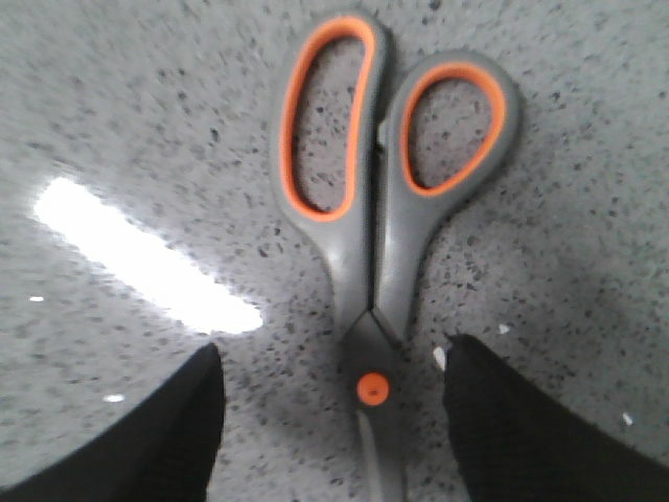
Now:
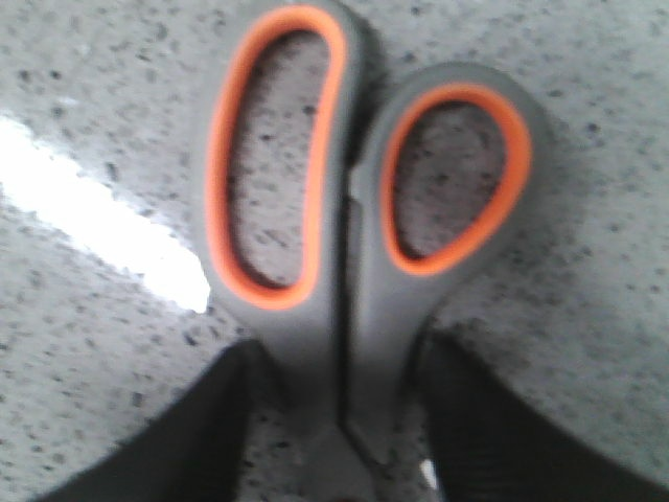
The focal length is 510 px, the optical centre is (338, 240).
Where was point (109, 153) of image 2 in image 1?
[213, 122]
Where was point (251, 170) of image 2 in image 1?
[309, 132]
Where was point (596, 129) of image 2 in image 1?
[559, 96]
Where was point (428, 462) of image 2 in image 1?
[439, 349]
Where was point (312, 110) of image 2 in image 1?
[352, 89]
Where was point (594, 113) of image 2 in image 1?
[557, 85]
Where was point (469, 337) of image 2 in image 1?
[468, 251]
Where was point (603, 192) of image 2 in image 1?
[567, 141]
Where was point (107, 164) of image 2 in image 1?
[211, 130]
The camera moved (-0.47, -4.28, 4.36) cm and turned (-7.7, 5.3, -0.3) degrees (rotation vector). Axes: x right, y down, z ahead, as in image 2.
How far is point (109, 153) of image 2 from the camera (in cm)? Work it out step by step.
In image 1: (213, 122)
Lens distortion: small
With the camera's turn undone = (213, 122) rotated by (7.7, -5.3, 0.3) degrees = (156, 42)
Parallax in y = 42 - 153 = -111 px
Pixels from centre = 42 - 240 = -198 px
Depth = (focal length * move down - pixels from centre * move ahead) / parallax = (510 * (-4.28) - (-198) * 4.36) / (-111) = (-2182.8 - (-863.28)) / (-111) = -1319.52 / (-111) = 11.9 cm
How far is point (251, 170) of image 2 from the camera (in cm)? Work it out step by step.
In image 1: (309, 132)
Lens distortion: small
With the camera's turn undone = (309, 132) rotated by (7.7, -5.3, 0.3) degrees = (260, 56)
Parallax in y = 56 - 170 = -114 px
Pixels from centre = 56 - 240 = -184 px
Depth = (focal length * move down - pixels from centre * move ahead) / parallax = (510 * (-4.28) - (-184) * 4.36) / (-114) = (-2182.8 - (-802.24)) / (-114) = -1380.56 / (-114) = 12.1 cm
